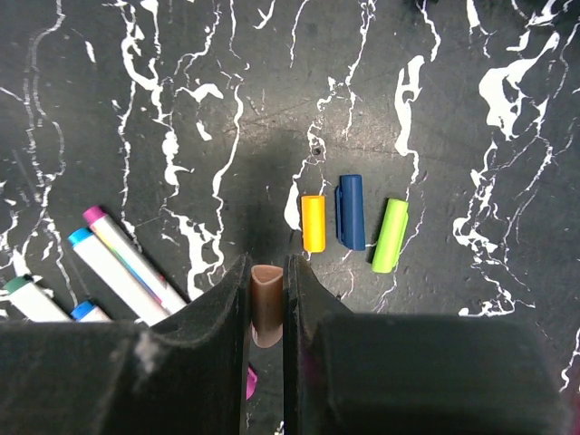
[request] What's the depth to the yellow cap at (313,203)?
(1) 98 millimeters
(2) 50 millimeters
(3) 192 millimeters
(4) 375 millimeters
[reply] 3
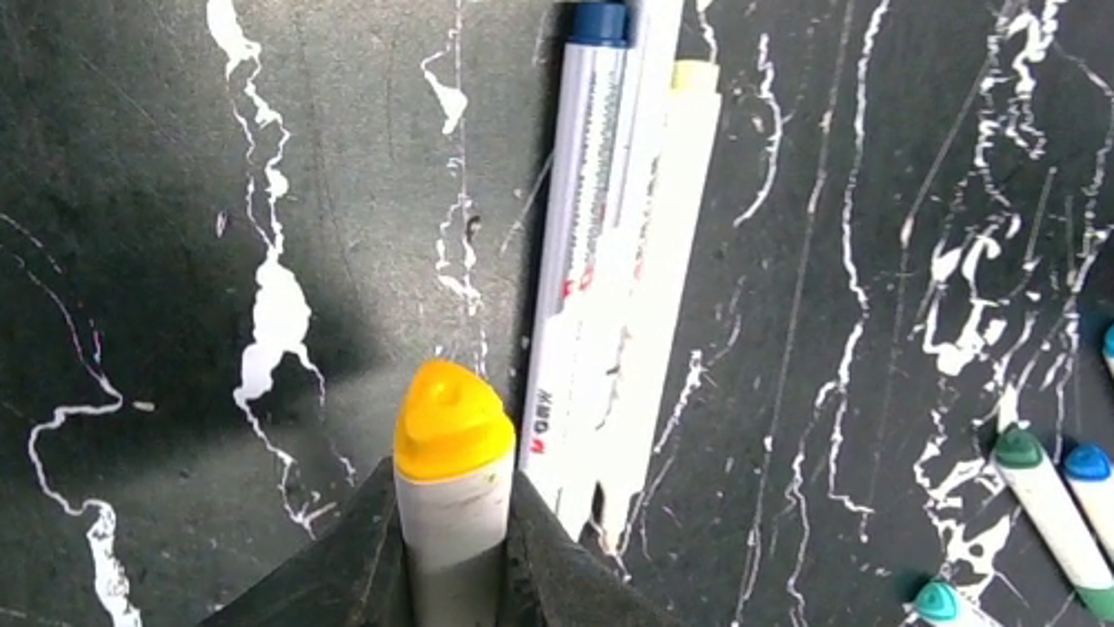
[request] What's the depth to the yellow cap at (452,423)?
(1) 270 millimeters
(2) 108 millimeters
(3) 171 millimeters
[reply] 2
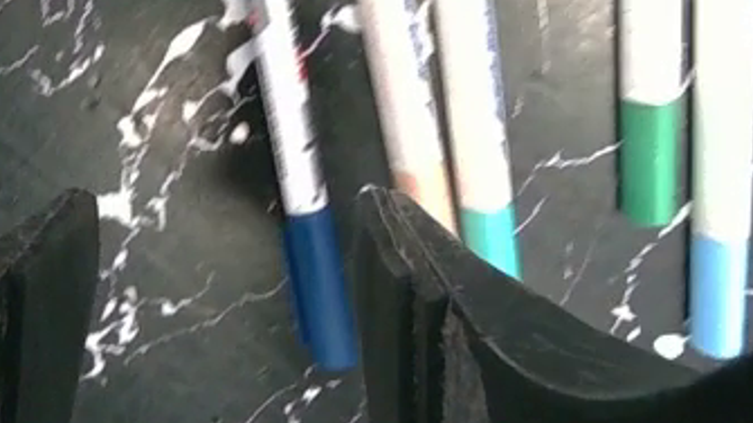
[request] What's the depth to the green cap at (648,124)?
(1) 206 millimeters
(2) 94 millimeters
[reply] 1
